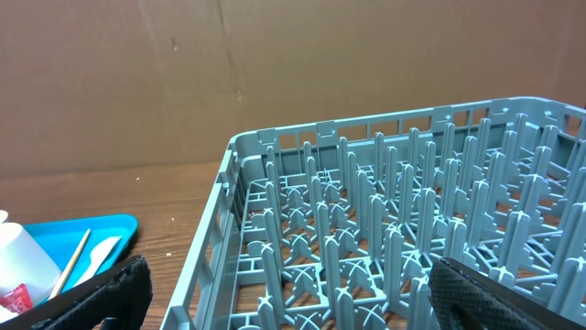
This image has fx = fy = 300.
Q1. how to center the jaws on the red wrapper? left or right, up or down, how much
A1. 11 inches to the left, then 7 inches down

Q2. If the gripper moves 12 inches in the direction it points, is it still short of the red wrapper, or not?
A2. nope

